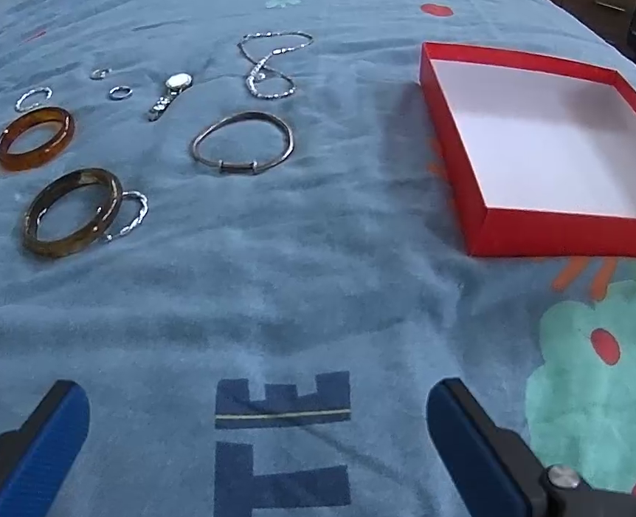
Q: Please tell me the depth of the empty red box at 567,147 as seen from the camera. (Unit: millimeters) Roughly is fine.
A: 320 mm
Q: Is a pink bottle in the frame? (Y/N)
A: N
